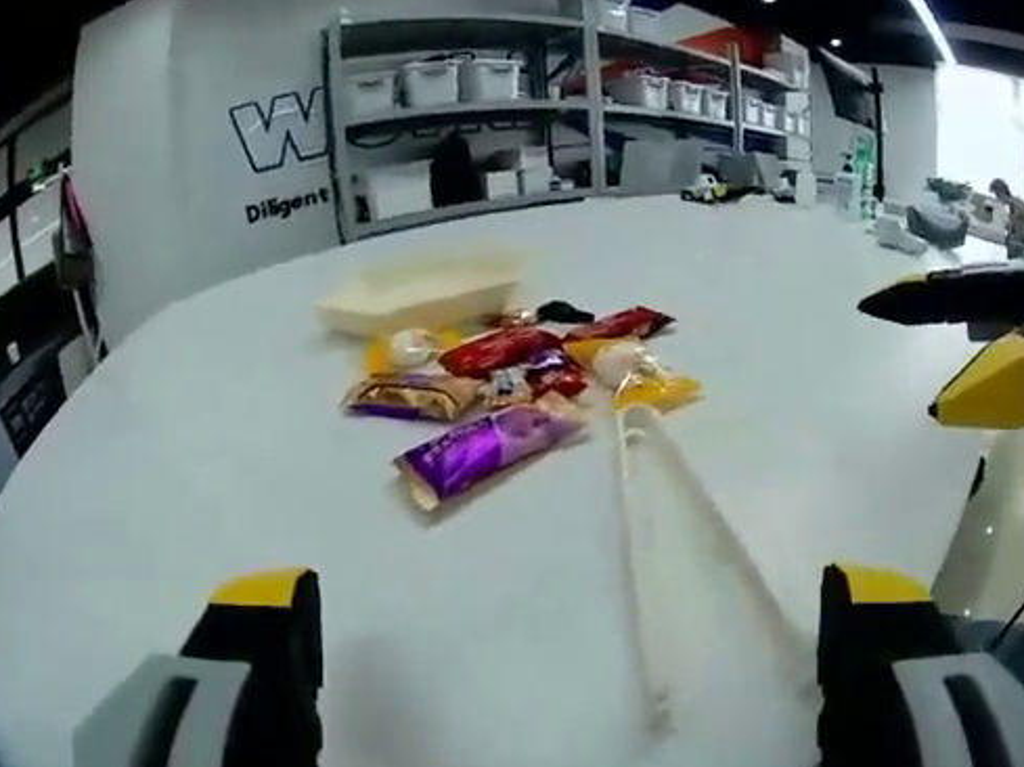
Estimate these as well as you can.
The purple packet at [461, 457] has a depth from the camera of 18.2 centimetres.
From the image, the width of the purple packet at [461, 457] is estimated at 2.5 centimetres.
